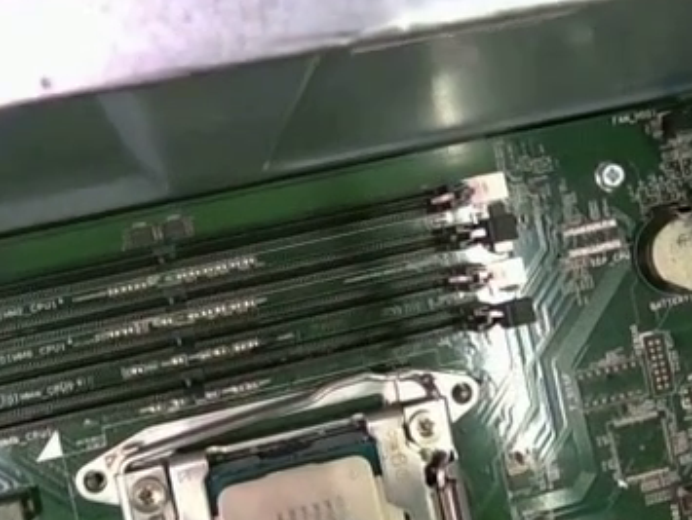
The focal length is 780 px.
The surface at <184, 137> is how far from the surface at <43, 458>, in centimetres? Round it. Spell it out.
ten centimetres
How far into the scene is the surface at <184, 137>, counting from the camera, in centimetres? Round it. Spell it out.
twelve centimetres
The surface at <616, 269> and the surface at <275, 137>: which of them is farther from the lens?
the surface at <616, 269>
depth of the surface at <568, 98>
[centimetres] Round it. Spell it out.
eighteen centimetres
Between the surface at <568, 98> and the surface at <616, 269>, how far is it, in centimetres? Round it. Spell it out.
five centimetres
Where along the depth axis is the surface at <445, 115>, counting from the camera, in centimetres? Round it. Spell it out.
sixteen centimetres
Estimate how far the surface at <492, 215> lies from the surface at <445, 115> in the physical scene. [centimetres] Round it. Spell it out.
three centimetres
